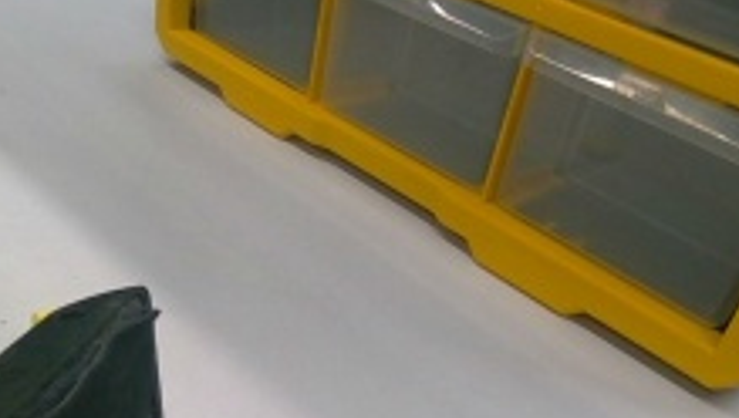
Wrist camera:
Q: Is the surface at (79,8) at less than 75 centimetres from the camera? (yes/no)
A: Yes
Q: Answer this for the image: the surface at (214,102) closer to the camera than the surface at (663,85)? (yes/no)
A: No
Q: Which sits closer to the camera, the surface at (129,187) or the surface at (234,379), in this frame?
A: surface at (234,379)
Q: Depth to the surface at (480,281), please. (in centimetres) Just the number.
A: 32.5
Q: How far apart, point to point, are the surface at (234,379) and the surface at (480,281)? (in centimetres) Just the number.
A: 12.7
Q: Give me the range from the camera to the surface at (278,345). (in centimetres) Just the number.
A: 26.3
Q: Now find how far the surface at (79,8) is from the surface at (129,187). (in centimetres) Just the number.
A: 25.5
